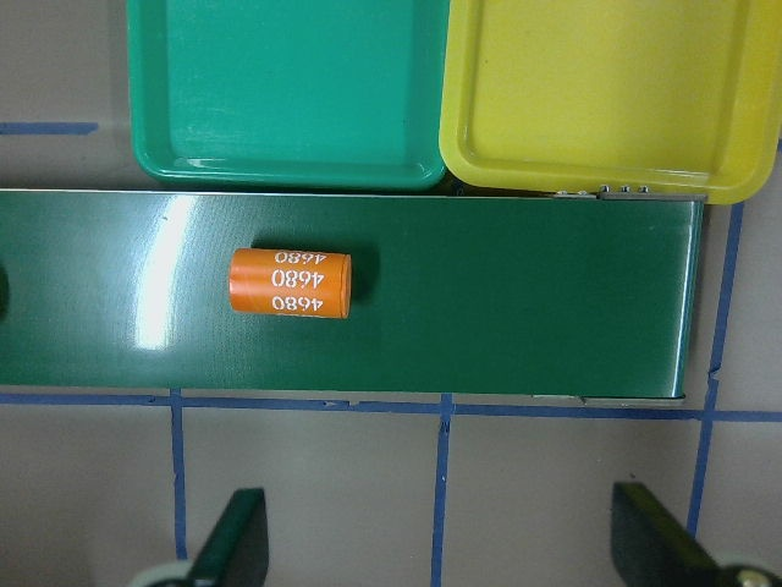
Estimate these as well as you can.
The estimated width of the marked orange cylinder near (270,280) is 45 mm.
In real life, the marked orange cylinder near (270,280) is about 84 mm long.
